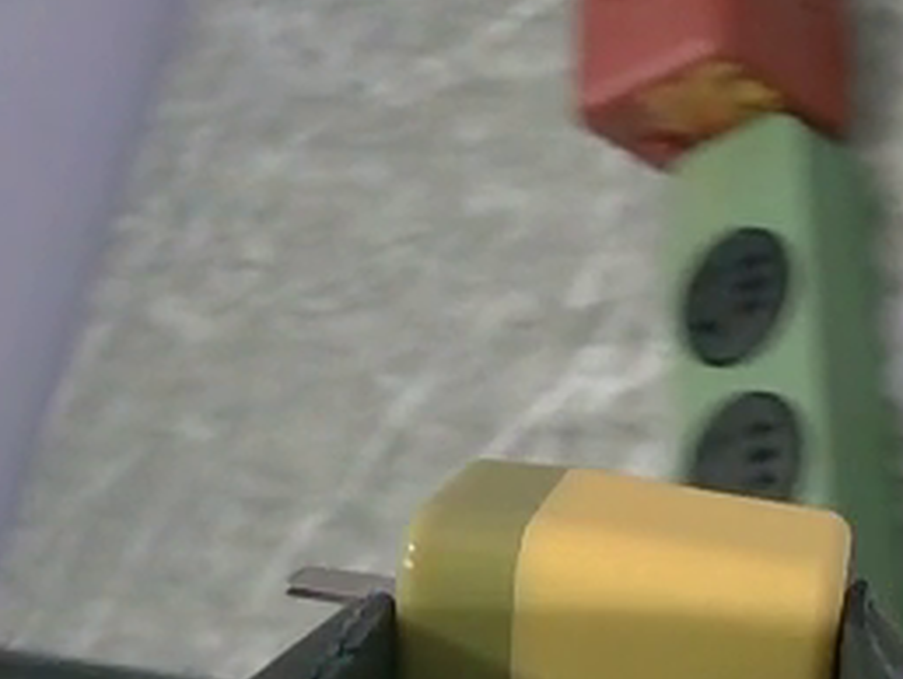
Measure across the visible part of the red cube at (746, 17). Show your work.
Real size ≈ 7.0 cm
Edge pixels: (582, 17), (845, 17)
Size in pixels = 845 − 582 = 263 px
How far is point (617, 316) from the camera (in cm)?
41.4
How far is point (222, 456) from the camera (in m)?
0.55
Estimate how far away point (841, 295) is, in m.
0.34
